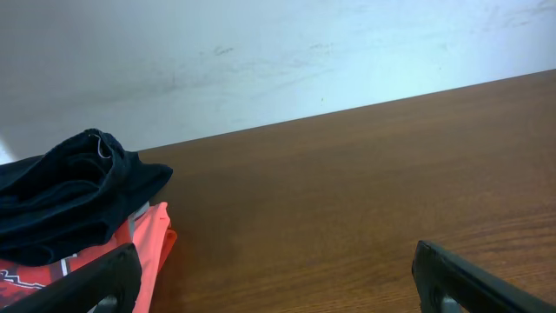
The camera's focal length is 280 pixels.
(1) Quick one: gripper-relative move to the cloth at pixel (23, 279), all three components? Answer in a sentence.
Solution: The hand-frame displacement from the fingertips to the cloth at pixel (23, 279) is 6 inches left, 3 inches down and 2 inches forward.
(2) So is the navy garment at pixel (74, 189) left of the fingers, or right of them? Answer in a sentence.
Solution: The navy garment lies to the gripper's left.
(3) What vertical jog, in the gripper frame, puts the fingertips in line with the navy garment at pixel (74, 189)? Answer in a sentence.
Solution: For the arm to point straight at the navy garment at pixel (74, 189), its up/down shift in gripper coordinates is 2 inches down.
